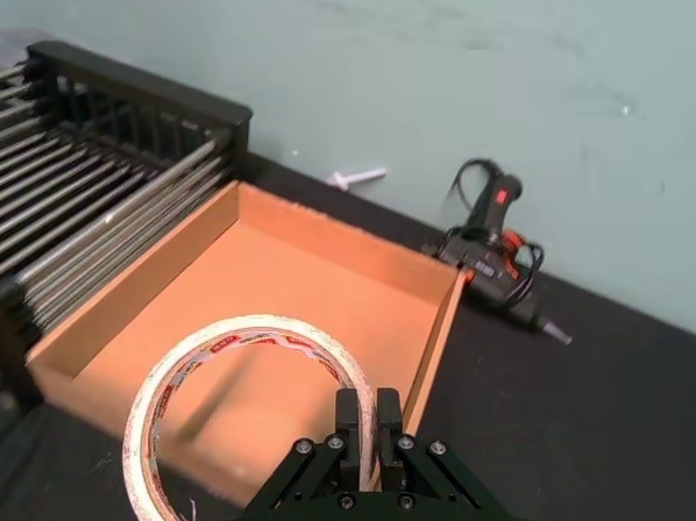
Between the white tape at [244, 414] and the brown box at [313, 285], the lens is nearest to the white tape.
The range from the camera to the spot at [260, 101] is forty-six centimetres.
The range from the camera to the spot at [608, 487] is twenty-eight centimetres.
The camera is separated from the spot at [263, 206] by thirty-eight centimetres.
